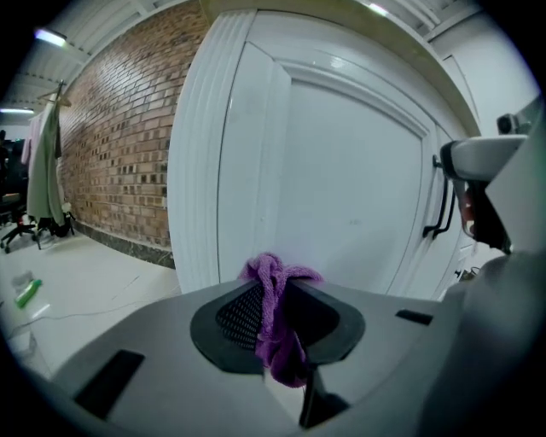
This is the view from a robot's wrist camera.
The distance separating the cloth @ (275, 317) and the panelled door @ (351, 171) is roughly 14.7 centimeters.
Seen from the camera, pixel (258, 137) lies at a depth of 9.2 centimeters.
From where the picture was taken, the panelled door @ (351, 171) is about 10.3 centimeters away.
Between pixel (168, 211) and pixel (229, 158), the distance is 7.4 centimeters.
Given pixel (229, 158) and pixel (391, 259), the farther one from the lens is pixel (391, 259).
